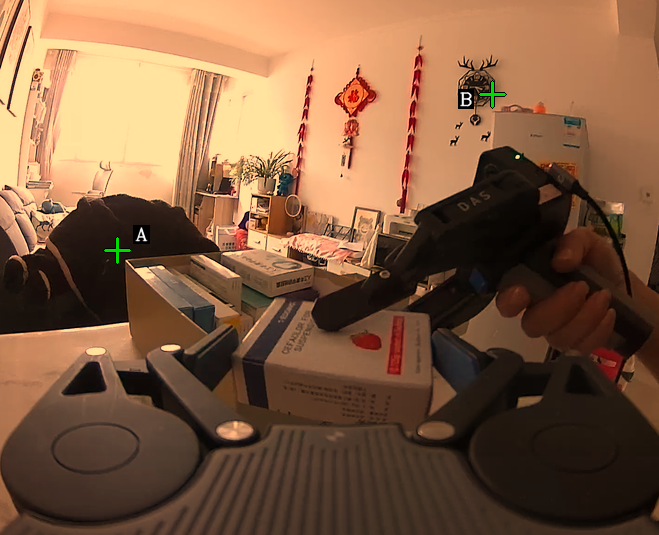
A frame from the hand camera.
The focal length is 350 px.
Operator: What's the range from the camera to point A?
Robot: 0.85 m
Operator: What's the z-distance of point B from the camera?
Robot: 1.97 m
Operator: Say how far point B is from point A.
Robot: 2.37 m
